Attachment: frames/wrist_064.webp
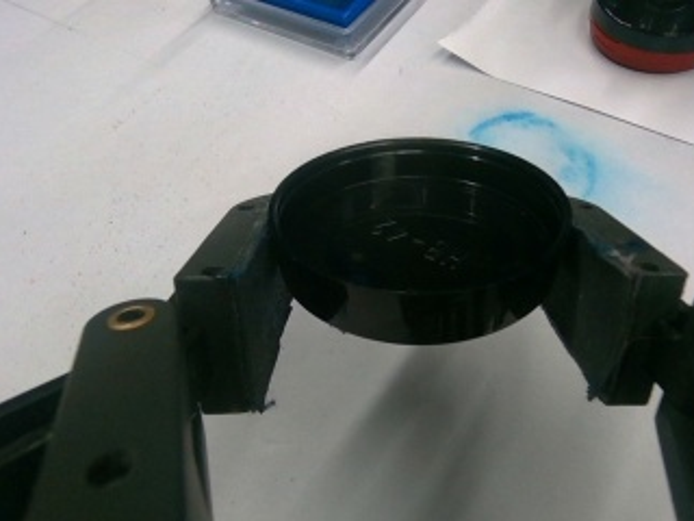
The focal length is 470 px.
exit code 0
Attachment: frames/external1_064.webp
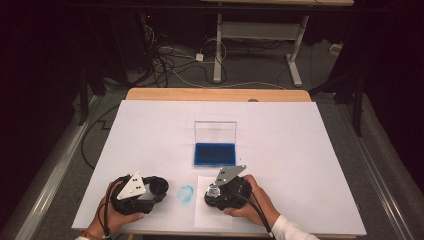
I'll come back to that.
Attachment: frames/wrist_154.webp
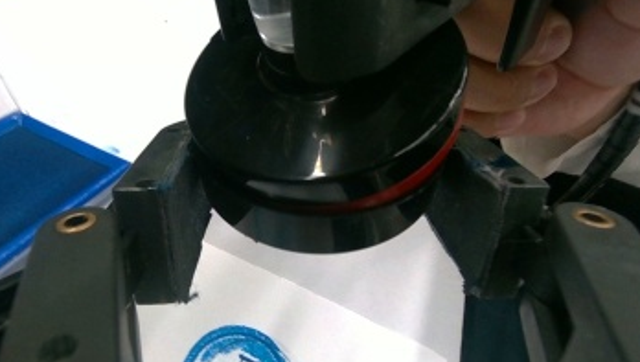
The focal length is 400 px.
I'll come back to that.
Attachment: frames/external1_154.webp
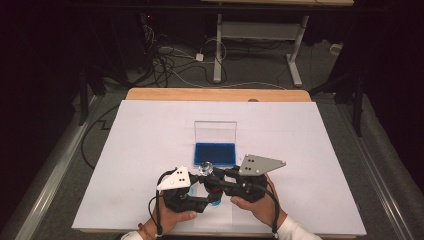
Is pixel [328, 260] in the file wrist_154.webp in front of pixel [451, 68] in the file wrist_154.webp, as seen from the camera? No
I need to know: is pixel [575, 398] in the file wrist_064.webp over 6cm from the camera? Yes
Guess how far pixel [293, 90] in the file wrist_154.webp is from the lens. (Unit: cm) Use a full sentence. The distance between the lens and pixel [293, 90] in the file wrist_154.webp is 7.4cm.
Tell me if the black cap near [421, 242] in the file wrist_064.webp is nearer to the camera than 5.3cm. No
